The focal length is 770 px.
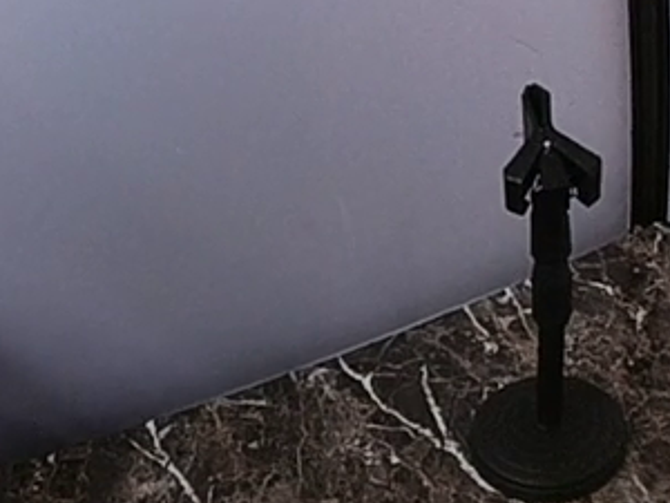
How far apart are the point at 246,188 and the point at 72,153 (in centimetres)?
13.8

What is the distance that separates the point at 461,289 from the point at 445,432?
213mm

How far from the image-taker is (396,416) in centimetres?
55.3

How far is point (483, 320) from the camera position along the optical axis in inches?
24.93

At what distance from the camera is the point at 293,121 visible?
58.0 cm

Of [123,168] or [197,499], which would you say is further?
[123,168]

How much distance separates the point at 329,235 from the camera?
63.7 centimetres

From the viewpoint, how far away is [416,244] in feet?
2.221

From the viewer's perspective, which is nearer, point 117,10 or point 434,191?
point 117,10

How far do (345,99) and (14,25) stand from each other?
255 millimetres

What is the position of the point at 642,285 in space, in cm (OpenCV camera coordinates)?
(26.9, 3.1, 63.5)

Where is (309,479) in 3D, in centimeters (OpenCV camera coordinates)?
(-1.6, 15.7, 51.5)

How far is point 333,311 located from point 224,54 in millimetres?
250

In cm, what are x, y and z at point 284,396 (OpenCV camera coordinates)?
(-3.8, 11.4, 59.2)

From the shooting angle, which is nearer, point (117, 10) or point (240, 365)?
point (117, 10)

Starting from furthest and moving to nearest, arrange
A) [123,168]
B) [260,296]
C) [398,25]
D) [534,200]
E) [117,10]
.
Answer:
[260,296], [398,25], [123,168], [117,10], [534,200]

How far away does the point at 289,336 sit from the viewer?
0.666 metres

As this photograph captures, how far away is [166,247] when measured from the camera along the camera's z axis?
22.99 inches

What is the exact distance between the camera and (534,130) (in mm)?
389

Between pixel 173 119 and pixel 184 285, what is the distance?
0.138 m

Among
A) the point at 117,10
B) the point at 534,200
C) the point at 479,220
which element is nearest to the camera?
the point at 534,200

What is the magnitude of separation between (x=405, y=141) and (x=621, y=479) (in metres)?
0.316

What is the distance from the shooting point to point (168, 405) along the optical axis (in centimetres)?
65.0
